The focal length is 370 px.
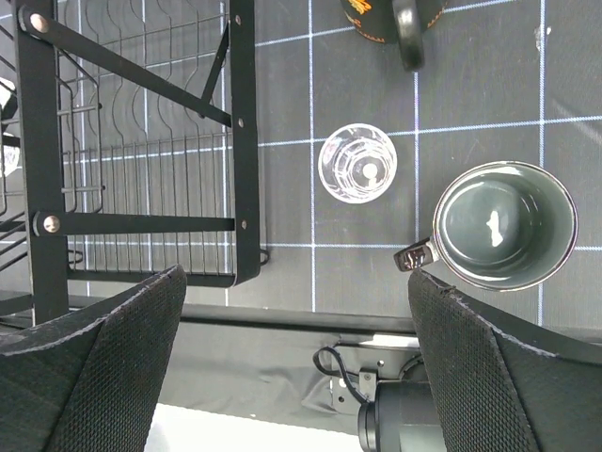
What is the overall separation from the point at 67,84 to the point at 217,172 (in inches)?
9.96

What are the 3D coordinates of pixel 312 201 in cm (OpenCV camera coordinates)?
(1.1, -2.6, 38.4)

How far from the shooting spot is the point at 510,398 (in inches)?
2.98

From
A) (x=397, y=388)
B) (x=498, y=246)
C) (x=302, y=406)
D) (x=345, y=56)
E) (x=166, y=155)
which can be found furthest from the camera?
(x=166, y=155)

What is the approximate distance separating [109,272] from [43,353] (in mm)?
450

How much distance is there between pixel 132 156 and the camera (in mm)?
457

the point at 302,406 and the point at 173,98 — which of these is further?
the point at 302,406

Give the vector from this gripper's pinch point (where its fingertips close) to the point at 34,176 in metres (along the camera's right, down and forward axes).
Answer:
(-0.125, -0.041, 0.024)

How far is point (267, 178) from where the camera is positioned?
0.40 m

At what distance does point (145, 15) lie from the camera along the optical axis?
1.444 feet

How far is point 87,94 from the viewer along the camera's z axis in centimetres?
47.6

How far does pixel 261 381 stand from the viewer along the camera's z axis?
40.9 centimetres

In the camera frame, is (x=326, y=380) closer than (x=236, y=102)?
No

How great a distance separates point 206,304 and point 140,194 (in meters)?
0.16

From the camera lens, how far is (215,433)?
43.4 centimetres

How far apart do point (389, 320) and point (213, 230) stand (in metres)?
0.20

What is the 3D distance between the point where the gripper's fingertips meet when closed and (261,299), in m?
0.27

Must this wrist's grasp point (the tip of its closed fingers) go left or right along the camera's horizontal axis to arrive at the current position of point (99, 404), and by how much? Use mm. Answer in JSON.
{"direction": "left", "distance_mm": 44}

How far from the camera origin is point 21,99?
0.548 feet

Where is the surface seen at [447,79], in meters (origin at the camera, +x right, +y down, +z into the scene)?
(0.133, -0.134, 0.336)

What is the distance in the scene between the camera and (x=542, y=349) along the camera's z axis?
0.07 m

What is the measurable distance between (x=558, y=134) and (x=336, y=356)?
28.7 cm

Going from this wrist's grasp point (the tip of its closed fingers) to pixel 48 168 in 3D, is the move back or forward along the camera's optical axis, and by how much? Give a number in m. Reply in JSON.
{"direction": "forward", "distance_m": 0.028}

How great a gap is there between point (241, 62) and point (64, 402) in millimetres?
336

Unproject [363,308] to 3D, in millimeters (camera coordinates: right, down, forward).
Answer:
(62, 84, 372)

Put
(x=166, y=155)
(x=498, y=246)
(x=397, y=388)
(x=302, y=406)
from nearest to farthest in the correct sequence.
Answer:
1. (x=397, y=388)
2. (x=498, y=246)
3. (x=302, y=406)
4. (x=166, y=155)

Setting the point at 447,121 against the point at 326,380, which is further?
the point at 326,380
